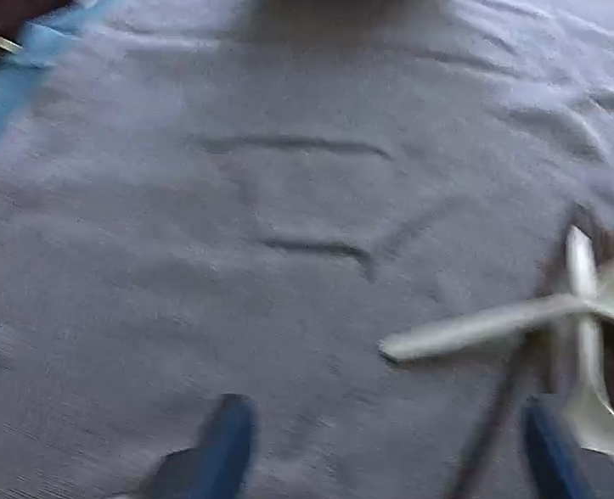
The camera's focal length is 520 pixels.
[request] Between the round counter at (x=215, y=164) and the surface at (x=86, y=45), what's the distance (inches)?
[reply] 7 inches
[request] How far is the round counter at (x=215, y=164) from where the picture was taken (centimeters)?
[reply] 27 centimeters
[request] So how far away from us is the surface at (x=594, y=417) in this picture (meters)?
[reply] 0.18 meters
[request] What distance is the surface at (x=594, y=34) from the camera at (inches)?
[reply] 15 inches
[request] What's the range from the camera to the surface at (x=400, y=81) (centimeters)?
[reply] 32 centimeters
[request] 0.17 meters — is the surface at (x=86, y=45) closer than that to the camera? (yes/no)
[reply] no
